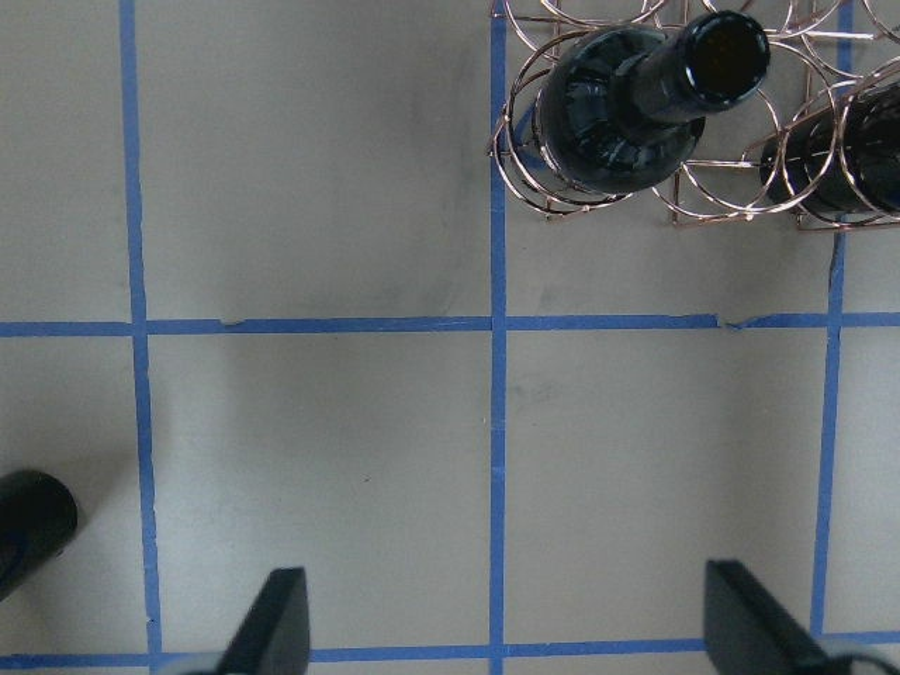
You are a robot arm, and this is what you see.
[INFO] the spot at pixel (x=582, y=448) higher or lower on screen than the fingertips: higher
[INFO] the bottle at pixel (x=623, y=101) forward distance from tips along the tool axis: 9 cm
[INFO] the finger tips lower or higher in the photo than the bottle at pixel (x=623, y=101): lower
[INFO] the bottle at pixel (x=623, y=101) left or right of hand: right
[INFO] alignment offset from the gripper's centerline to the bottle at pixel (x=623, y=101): right: 5 cm and up: 14 cm
